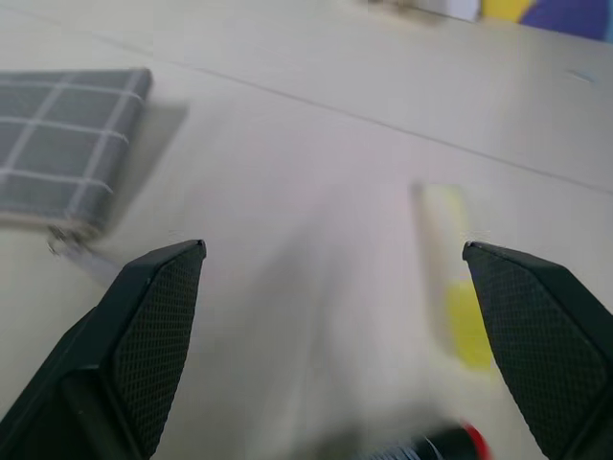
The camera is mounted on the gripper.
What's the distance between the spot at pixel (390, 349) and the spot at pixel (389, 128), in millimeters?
184
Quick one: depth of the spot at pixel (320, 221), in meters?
0.215
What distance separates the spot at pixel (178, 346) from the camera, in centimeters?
8.1
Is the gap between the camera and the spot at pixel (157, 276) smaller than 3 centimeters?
no
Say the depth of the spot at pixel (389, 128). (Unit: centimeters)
29.2
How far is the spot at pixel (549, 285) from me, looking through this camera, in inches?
2.8
